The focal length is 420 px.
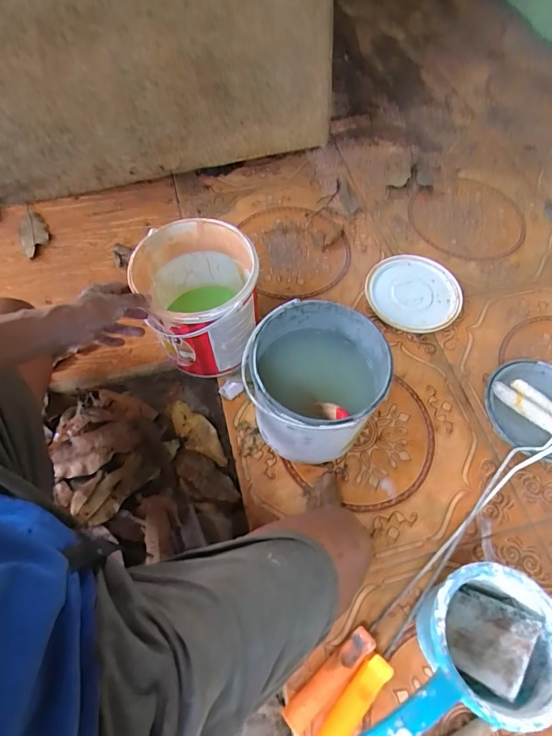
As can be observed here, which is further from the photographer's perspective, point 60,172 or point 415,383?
point 60,172

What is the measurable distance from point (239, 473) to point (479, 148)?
1.021 metres

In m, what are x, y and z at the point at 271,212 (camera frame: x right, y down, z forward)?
(-0.009, -0.339, 0.907)

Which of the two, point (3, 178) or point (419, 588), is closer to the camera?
point (419, 588)

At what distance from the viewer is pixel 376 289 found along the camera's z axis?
811 millimetres

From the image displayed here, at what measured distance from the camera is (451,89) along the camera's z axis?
1.195 m

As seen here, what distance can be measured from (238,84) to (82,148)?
1.138ft

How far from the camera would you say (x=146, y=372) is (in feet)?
2.407

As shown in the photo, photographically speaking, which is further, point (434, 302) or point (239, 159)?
point (239, 159)

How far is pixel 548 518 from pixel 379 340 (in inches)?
14.87

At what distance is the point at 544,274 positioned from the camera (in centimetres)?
84.2

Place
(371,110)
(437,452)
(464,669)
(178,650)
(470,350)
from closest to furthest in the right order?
(178,650) < (464,669) < (437,452) < (470,350) < (371,110)

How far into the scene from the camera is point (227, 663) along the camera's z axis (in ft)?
1.184

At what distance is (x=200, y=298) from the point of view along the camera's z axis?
76.1 cm

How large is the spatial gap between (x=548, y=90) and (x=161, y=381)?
4.525ft

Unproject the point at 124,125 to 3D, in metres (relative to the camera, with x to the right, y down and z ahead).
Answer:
(-0.309, -0.496, 0.849)

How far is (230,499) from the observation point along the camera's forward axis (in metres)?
0.637

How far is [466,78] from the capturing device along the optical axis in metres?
1.231

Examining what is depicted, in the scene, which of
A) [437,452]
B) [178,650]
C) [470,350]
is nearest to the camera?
[178,650]

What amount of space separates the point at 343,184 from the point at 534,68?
84.7 cm

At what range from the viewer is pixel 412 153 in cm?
100.9

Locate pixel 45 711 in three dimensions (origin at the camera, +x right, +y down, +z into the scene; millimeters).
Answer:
(-158, 236, 285)

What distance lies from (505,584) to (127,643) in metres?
0.410
